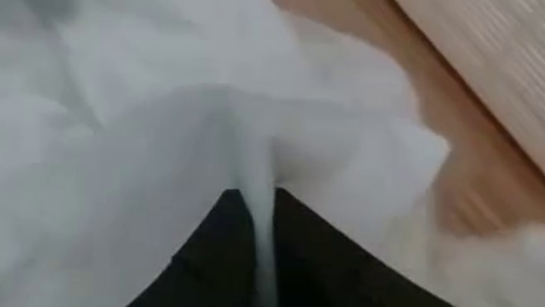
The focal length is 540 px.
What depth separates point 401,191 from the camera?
14.1 cm

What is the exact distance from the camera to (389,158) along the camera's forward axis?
0.144 meters

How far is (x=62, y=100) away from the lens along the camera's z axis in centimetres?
17.6

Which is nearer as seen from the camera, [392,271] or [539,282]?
[392,271]

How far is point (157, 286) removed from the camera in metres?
0.066

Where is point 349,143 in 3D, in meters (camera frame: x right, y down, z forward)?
(0.020, -0.003, 0.143)

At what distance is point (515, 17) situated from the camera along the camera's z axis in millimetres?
173

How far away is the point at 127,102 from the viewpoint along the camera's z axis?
0.178m

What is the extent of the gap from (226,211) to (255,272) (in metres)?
0.015

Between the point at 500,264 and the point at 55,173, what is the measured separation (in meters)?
0.136

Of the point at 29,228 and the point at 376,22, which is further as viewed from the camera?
the point at 376,22

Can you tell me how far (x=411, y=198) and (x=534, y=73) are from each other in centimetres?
7.3

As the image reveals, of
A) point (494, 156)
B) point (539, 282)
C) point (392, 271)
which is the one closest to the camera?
point (392, 271)

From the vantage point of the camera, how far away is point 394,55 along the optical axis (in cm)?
22.8

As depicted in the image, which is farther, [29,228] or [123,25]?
[123,25]

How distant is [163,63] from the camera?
0.603ft

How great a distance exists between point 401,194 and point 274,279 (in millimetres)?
63

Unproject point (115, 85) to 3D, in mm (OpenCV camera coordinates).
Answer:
(-54, -23, 179)

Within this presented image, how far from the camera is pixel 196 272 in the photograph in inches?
2.76

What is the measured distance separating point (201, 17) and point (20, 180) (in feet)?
0.280

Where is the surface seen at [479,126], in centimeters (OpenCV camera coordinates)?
(8.0, -1.1, 22.1)

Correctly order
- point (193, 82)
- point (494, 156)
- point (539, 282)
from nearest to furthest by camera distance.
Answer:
1. point (539, 282)
2. point (193, 82)
3. point (494, 156)

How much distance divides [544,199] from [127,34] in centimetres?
16.6
